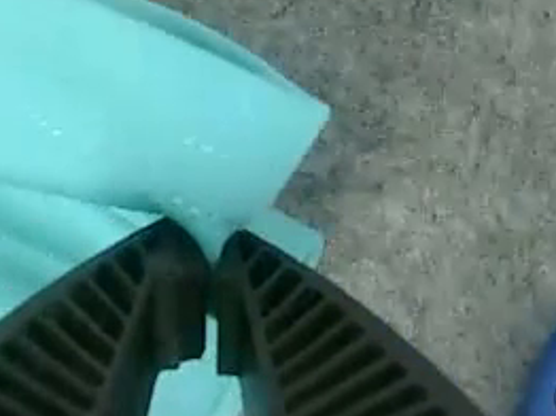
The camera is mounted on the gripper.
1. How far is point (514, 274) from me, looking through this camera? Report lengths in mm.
258
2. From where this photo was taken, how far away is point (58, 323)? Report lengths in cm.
11.2
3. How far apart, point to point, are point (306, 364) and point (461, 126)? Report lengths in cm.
15.3
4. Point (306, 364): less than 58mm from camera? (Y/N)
N
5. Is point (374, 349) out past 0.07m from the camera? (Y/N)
Y
